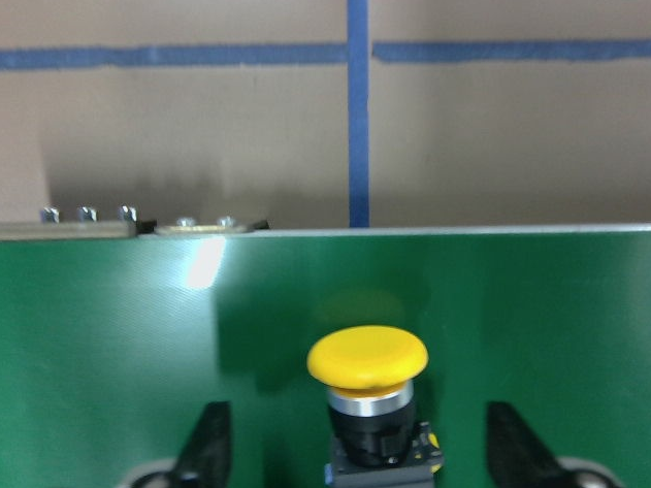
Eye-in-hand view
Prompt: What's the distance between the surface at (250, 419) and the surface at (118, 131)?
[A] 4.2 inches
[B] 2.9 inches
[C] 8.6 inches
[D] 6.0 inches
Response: D

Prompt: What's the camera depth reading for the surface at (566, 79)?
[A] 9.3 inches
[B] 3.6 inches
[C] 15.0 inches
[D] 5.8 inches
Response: A

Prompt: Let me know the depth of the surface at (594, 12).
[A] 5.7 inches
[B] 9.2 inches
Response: B

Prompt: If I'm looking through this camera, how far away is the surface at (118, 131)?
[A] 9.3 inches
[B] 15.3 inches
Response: A

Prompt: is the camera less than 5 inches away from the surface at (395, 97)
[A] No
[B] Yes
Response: A

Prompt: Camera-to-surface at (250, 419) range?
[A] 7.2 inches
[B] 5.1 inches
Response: A

